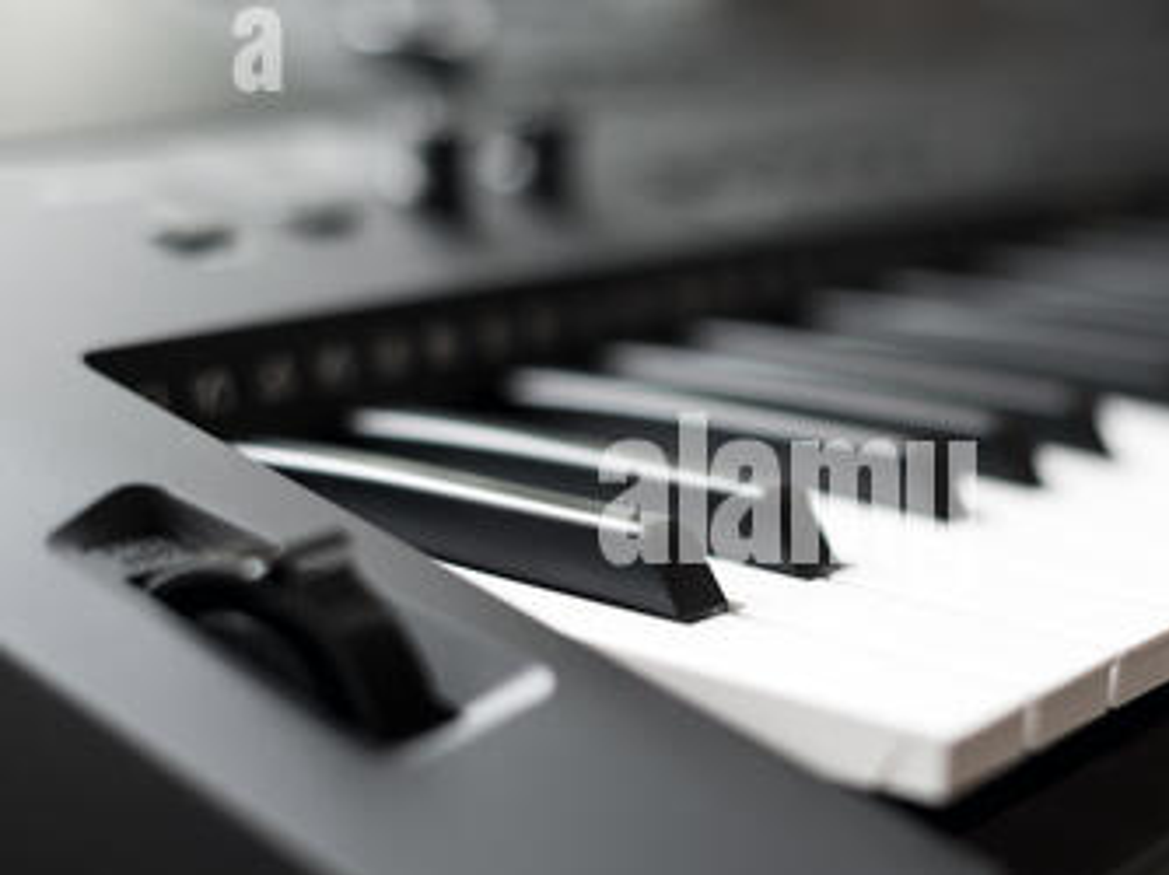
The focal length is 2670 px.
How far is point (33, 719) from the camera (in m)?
0.37
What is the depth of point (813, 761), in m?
0.38
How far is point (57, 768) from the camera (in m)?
0.36
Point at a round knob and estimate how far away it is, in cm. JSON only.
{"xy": [432, 173], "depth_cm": 58.8}
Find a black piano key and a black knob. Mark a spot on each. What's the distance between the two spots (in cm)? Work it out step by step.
Black piano key: pixel (509, 530), depth ≈ 43.9 cm
Black knob: pixel (309, 631), depth ≈ 36.6 cm
Gap across the image ≈ 2.5 cm
Depth gap = 43.9 - 36.6 = 7.3 cm
Straight-line distance = √(gap across the image² + depth gap²) = √(2.5² + 7.3²) = 7.7 cm
